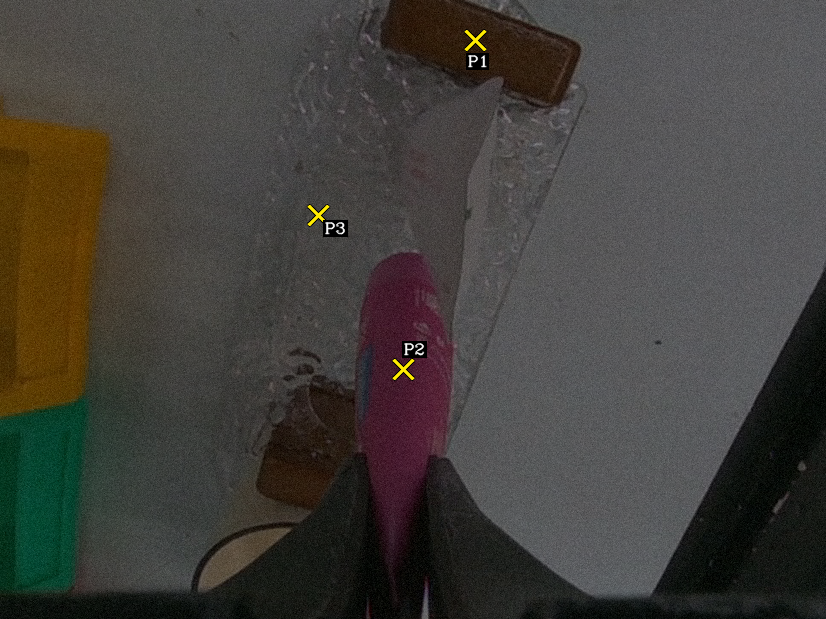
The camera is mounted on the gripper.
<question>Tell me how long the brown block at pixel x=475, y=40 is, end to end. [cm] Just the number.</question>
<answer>5.8</answer>
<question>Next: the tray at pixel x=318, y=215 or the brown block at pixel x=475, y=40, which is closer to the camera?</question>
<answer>brown block</answer>
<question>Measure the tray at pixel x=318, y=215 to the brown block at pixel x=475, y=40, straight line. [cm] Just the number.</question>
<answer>12.1</answer>
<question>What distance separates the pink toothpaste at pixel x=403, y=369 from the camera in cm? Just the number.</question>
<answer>15.5</answer>
